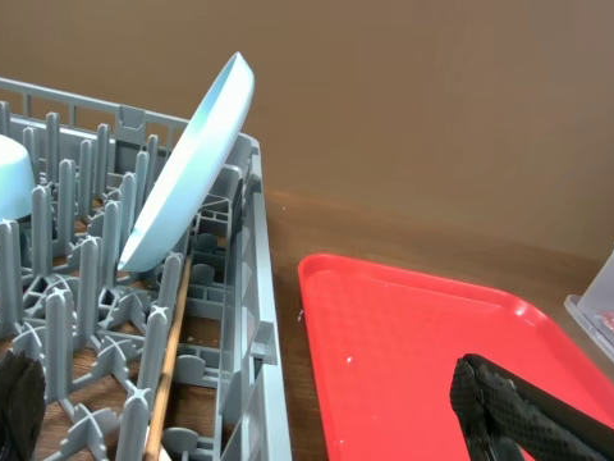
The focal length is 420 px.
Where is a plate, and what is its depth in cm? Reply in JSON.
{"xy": [191, 161], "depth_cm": 23.5}
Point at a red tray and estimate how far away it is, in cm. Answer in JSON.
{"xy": [401, 346], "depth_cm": 38.0}
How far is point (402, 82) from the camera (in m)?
0.554
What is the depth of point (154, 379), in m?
0.233
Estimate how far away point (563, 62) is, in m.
0.539
